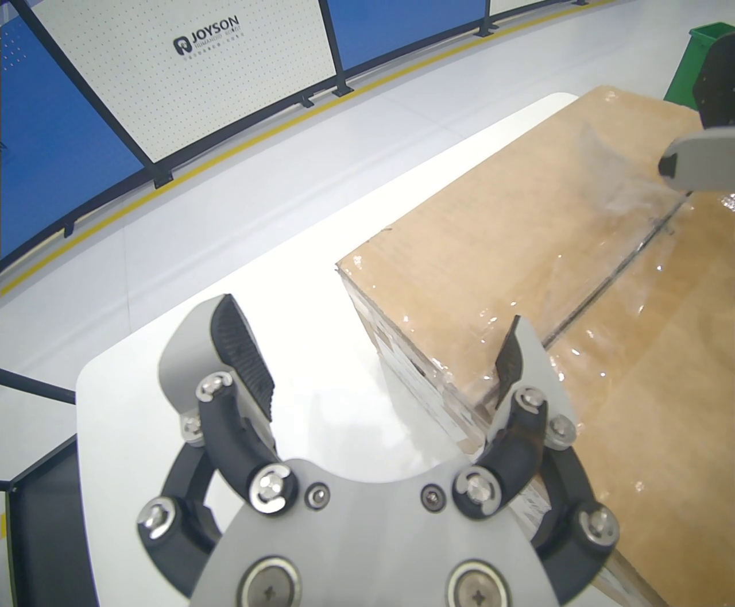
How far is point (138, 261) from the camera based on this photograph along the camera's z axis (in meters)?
1.480

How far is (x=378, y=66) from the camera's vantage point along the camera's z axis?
211.1 cm

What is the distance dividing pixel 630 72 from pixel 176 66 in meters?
3.023

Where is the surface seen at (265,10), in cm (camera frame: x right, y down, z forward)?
(-67.2, -178.7, 153.7)

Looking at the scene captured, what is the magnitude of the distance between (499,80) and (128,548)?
264.7cm

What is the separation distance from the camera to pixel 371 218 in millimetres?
423

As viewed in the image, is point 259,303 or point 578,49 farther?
point 578,49

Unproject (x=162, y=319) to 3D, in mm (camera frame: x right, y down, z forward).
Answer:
(-317, 24, 396)

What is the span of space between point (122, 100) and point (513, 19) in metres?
3.281

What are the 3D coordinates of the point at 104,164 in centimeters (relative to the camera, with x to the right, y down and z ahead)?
(-175.8, -90.6, 165.4)

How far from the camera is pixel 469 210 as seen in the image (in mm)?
180

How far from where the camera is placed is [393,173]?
58.36 inches

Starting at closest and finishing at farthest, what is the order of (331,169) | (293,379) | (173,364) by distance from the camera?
(173,364)
(293,379)
(331,169)

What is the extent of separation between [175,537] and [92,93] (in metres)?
2.408

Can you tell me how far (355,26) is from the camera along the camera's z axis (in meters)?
1.829

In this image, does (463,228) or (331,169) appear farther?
(331,169)

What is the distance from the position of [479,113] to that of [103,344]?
2400mm

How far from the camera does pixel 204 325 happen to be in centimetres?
8.7

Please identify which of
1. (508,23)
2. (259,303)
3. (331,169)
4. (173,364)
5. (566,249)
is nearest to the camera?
(173,364)

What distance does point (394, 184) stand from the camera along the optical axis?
0.449 meters

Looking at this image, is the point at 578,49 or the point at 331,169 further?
the point at 578,49

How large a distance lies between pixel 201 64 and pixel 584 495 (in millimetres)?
2418

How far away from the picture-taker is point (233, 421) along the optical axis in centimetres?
7.2
